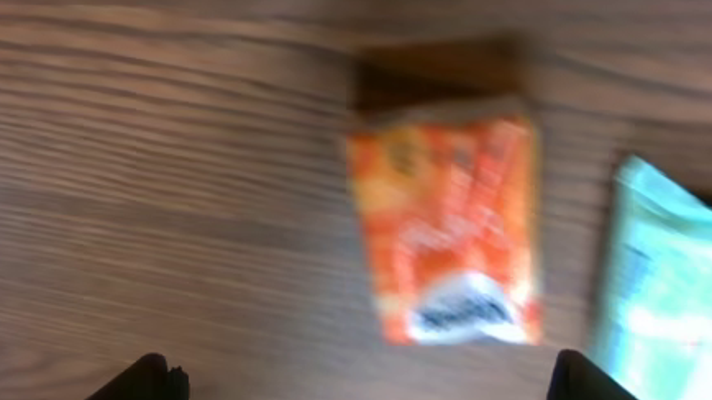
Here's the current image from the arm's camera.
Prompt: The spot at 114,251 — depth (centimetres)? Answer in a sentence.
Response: The range from the camera to the spot at 114,251 is 21.5 centimetres.

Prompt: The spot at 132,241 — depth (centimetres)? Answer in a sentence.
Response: The range from the camera to the spot at 132,241 is 21.0 centimetres.

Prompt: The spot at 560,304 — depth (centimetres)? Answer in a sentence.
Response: The range from the camera to the spot at 560,304 is 18.8 centimetres.

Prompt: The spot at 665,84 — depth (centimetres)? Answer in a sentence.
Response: The range from the camera to the spot at 665,84 is 14.9 centimetres.

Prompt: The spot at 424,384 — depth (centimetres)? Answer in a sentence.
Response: The range from the camera to the spot at 424,384 is 21.7 centimetres.

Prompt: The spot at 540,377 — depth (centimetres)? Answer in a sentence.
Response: The range from the camera to the spot at 540,377 is 20.5 centimetres.

